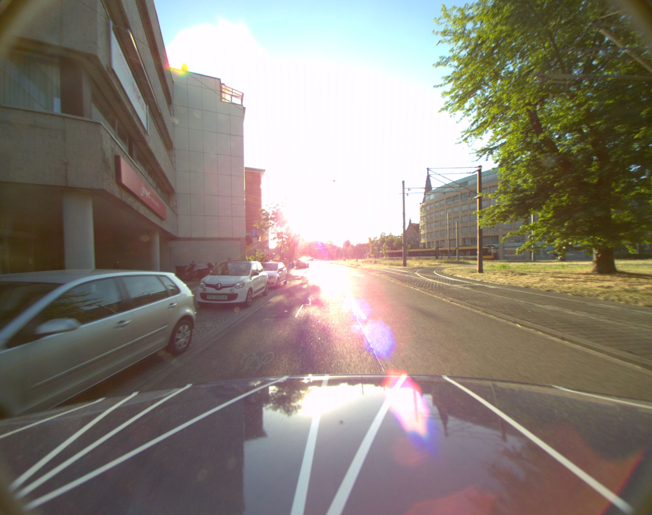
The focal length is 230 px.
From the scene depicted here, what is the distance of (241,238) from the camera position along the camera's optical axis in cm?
2198

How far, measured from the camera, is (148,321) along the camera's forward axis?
10.5 feet

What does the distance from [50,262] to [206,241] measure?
1062cm

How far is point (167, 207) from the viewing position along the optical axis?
16.3 metres

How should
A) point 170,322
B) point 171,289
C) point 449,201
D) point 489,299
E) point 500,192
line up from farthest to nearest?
1. point 449,201
2. point 500,192
3. point 489,299
4. point 171,289
5. point 170,322

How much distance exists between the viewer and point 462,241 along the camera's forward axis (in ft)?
238

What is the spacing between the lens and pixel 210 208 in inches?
831

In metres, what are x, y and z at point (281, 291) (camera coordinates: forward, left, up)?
(12.23, 2.43, -1.67)

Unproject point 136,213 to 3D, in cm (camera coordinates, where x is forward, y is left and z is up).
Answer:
(978, 815, 197)

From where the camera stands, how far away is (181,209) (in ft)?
66.8

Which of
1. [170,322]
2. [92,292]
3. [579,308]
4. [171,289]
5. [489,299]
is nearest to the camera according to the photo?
[92,292]

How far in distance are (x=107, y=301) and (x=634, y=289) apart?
13.9m

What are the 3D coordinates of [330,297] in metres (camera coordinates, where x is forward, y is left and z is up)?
(9.66, -0.15, -1.59)

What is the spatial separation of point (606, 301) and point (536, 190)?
20.5ft

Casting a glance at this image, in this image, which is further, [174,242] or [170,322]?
[174,242]

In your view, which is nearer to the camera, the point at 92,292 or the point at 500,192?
the point at 92,292

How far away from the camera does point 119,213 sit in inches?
371

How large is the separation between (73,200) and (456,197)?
86.0m

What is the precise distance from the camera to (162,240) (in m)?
19.6

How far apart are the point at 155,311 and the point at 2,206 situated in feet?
31.7

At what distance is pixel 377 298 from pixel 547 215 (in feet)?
32.0

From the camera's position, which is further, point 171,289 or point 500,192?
point 500,192

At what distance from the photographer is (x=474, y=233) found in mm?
69234
